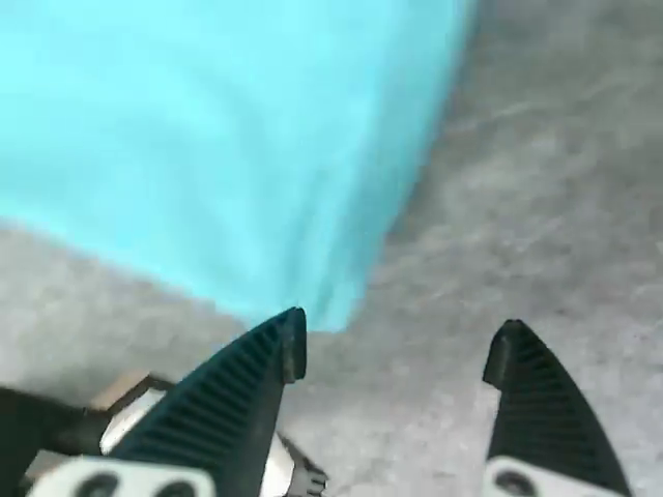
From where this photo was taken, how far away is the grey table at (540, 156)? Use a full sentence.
In this image, the depth of the grey table at (540, 156) is roughly 5.8 inches.
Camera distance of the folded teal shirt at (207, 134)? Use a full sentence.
In camera coordinates, the folded teal shirt at (207, 134) has a depth of 6.3 inches.
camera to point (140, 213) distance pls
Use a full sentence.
The distance between the lens and point (140, 213) is 7.3 inches.
